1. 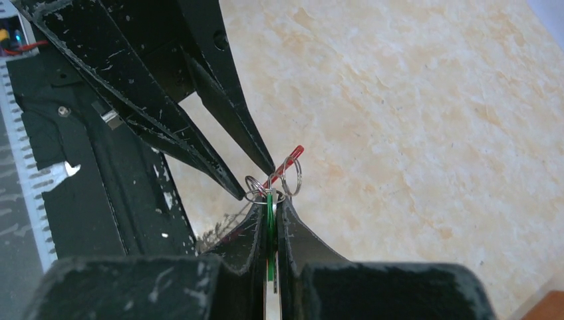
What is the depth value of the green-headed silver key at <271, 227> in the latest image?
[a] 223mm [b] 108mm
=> b
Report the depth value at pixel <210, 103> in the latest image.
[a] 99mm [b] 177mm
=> b
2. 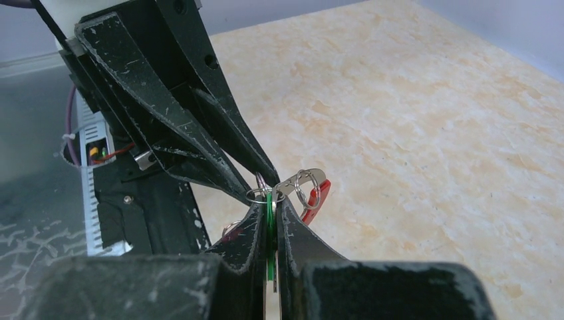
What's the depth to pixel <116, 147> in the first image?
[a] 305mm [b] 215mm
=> a
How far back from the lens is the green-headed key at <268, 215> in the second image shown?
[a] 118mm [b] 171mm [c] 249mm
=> a
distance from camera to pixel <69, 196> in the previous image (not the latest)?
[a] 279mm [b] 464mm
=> a
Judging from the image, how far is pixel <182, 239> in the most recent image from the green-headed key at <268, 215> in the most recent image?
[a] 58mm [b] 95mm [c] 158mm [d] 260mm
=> d
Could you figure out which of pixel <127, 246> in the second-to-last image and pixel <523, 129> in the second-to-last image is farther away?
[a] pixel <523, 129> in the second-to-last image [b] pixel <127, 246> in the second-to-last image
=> a
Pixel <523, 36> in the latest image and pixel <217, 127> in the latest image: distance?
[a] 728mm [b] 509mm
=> a
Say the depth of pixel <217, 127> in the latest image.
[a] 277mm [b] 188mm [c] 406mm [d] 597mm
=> b
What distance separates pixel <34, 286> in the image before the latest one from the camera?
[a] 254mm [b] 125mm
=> a
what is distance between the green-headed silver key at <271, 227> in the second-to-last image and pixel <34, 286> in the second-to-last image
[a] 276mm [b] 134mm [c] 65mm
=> a
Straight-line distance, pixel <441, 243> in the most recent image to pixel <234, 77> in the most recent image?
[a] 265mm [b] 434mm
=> b
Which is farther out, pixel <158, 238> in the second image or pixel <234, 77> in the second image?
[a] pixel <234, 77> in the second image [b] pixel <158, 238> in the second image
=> a
